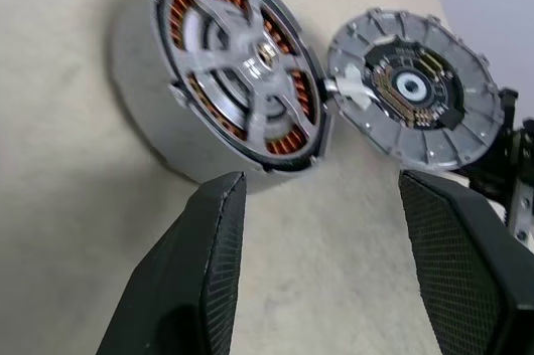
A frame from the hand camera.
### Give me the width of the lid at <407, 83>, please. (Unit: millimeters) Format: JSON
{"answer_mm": 90}

